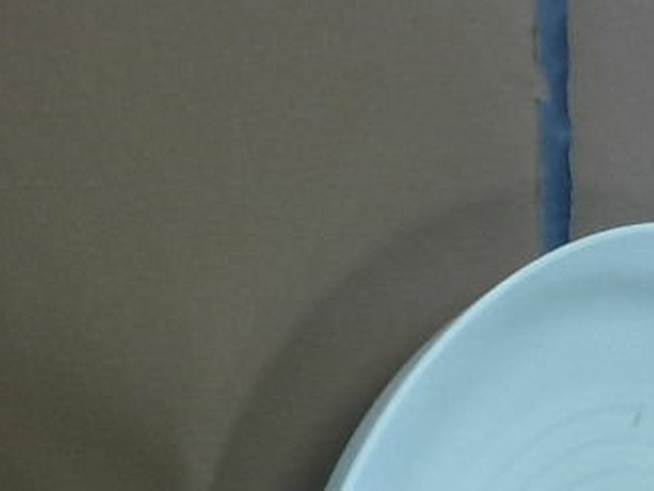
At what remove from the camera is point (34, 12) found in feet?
0.52

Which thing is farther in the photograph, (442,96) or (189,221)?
(442,96)

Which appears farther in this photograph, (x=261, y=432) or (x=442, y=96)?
(x=442, y=96)

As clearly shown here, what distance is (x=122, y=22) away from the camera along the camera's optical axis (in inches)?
6.48

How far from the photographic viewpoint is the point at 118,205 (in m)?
0.16

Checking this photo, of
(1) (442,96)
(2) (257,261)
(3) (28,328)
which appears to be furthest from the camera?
(1) (442,96)

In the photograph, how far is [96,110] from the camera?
162 millimetres

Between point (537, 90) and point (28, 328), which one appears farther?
point (537, 90)

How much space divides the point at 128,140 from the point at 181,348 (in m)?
0.04

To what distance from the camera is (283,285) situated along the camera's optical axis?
17.7 centimetres

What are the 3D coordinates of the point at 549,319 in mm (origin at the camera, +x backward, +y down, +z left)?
(-198, 16, -47)

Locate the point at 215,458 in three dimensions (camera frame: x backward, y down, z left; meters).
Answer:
(-0.170, 0.039, 0.021)

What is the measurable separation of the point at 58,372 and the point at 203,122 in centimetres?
5.2

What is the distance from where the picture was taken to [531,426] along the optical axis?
20.0 centimetres

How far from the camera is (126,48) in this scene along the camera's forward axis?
0.17m

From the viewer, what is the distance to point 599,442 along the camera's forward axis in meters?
0.21

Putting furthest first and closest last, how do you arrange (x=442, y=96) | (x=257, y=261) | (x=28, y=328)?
(x=442, y=96)
(x=257, y=261)
(x=28, y=328)

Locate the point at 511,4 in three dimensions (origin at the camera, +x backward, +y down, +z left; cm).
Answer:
(-20.6, -5.3, -4.1)

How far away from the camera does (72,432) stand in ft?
0.52

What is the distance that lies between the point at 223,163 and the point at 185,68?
0.02 meters

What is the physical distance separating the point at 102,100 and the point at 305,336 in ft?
0.19

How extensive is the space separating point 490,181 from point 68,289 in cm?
9.3

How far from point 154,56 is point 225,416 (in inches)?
2.64
